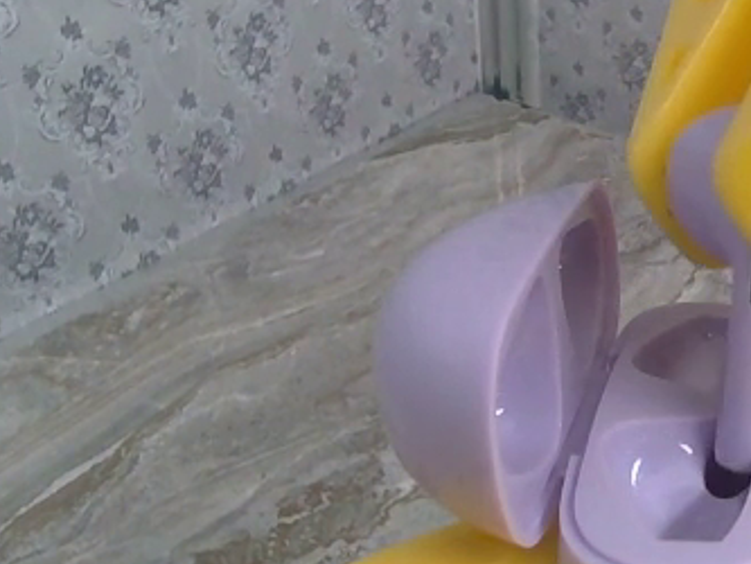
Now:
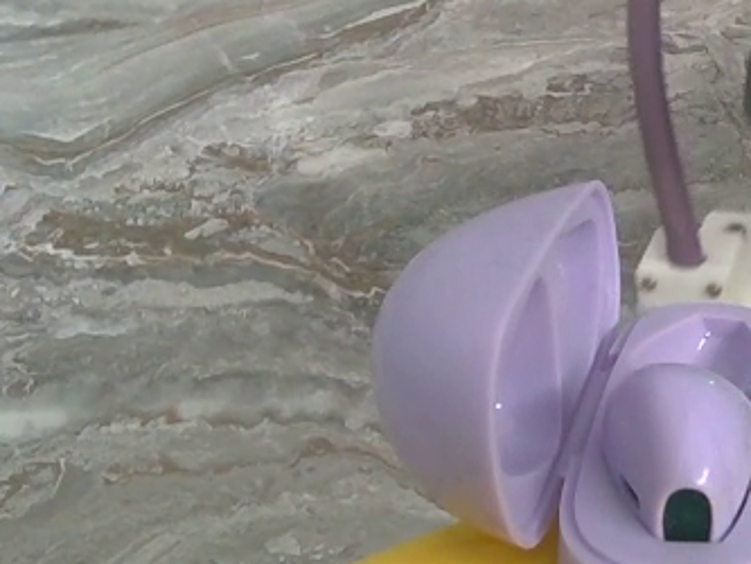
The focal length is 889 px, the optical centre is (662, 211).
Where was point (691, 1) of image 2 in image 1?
hidden
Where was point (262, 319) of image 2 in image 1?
out of view
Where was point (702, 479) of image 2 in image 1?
moved
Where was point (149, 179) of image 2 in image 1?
out of view
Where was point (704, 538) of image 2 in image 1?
moved
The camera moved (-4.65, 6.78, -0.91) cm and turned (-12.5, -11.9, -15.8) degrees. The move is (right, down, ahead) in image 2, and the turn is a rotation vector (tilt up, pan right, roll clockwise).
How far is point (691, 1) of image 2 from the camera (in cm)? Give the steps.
Same point in image 1: hidden, so can't triangulate
Estimated depth ≈ 52.7 cm
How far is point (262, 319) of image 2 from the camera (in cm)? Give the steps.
Same point in image 1: out of view, so can't triangulate
Estimated depth ≈ 33.3 cm
